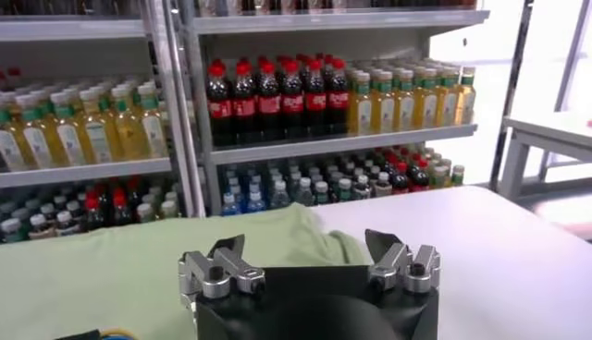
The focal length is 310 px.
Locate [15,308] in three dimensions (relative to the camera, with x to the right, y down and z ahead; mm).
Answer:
(-250, 118, 269)

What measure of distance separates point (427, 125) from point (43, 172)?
3.732 feet

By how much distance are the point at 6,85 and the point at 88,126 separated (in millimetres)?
319

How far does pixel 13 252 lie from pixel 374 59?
4.086 ft

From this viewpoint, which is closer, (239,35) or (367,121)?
(367,121)

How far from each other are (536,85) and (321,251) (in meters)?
2.045

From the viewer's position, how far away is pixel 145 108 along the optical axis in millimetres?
840

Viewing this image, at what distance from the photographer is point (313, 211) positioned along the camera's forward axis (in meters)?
0.410

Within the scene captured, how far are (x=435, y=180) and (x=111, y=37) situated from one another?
1.058m

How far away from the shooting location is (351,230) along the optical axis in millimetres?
365

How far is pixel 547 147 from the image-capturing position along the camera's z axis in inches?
30.99

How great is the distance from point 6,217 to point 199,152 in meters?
0.637

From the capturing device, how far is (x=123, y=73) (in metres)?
1.099

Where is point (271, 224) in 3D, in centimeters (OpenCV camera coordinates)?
(-3.5, 6.3, 38.0)

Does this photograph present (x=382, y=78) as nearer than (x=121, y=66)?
Yes

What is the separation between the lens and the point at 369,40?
48.59 inches

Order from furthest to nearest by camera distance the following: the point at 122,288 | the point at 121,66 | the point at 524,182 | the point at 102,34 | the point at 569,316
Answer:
1. the point at 524,182
2. the point at 121,66
3. the point at 102,34
4. the point at 122,288
5. the point at 569,316

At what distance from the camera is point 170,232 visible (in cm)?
37.1

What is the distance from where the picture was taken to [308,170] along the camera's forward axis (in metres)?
1.137

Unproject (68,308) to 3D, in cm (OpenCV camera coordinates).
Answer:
(-20.2, 11.8, 26.6)

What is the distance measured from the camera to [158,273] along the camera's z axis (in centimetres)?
30.3

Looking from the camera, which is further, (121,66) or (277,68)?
(121,66)

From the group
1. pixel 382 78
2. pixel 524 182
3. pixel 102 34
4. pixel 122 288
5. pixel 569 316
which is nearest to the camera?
pixel 569 316
